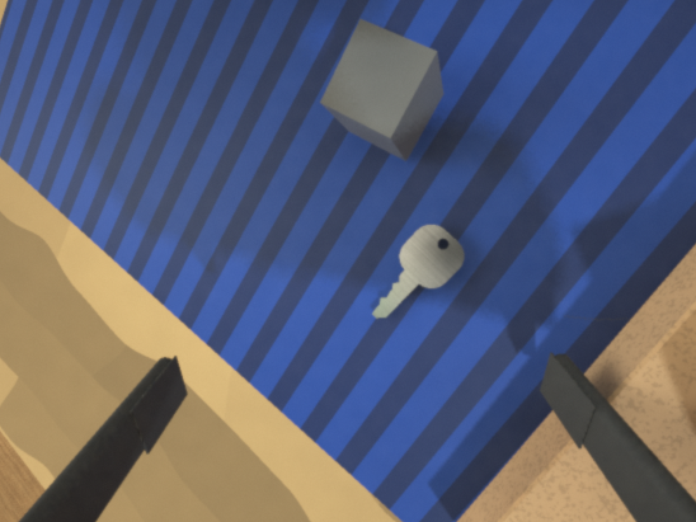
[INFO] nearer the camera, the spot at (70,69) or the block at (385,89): the block at (385,89)
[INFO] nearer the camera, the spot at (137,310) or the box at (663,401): the box at (663,401)
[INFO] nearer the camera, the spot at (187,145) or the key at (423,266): the key at (423,266)
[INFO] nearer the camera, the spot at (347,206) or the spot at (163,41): the spot at (347,206)
